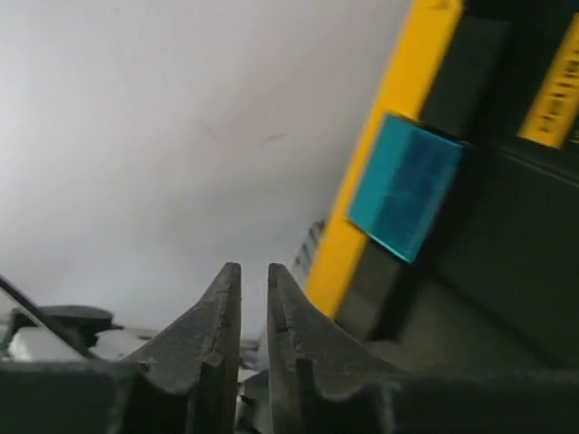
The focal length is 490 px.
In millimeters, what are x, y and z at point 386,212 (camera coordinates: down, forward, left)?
(-2, 268, -52)

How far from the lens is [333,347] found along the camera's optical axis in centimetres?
8.5

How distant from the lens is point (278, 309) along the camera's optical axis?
4.20 inches

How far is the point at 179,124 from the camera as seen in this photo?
63.0 centimetres

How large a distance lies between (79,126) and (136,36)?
135mm

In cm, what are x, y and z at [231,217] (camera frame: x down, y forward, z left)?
(0.1, 73.2, 8.8)

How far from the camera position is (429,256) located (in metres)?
0.256

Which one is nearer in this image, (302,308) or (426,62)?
(302,308)

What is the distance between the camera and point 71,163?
0.621 meters

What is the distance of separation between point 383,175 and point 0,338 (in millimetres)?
696

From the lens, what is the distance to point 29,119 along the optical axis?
1.884ft

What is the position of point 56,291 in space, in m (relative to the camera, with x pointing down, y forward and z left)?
(0.115, 0.729, 0.359)

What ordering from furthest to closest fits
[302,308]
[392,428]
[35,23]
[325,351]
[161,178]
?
[161,178]
[35,23]
[302,308]
[325,351]
[392,428]

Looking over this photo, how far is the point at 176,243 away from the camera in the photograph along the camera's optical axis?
28.90 inches

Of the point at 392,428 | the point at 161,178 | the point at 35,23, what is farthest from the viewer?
the point at 161,178

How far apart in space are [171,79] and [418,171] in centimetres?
42.9

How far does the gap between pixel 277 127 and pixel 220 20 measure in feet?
0.525

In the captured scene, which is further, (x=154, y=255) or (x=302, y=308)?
(x=154, y=255)

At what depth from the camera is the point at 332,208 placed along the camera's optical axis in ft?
2.508

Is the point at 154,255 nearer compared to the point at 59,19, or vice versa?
the point at 59,19

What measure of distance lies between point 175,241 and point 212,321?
2.144 ft

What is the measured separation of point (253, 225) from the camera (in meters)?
0.749

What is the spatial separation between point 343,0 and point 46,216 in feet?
1.582
